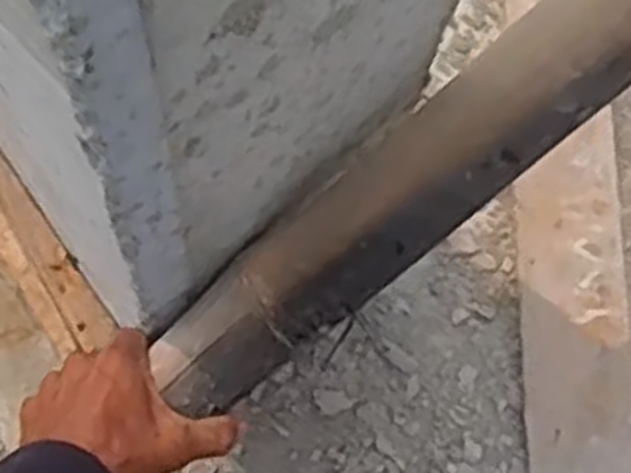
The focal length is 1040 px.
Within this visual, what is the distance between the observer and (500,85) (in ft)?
1.760

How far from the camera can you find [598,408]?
797mm

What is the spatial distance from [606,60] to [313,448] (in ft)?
1.343

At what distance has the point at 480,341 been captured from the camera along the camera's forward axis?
0.849 m

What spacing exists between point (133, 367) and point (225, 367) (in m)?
0.056

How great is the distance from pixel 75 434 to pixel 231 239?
14.2cm

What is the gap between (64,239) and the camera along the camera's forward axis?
79.5 cm

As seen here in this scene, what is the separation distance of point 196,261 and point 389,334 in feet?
0.995

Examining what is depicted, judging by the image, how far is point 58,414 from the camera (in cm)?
58.6

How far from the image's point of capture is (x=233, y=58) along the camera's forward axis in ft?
1.361

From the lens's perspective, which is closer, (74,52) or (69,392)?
(74,52)

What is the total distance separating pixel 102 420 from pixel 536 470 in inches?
14.88

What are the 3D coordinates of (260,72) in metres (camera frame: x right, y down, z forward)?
(-0.024, -0.069, 0.441)

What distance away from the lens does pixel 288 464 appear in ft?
2.646

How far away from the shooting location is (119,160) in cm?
41.7

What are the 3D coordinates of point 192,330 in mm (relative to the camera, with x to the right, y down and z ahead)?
(-74, 56, 613)

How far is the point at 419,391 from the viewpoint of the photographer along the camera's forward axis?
832 millimetres

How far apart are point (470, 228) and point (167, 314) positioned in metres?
0.342

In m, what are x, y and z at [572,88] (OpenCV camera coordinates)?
(0.126, -0.073, 0.529)
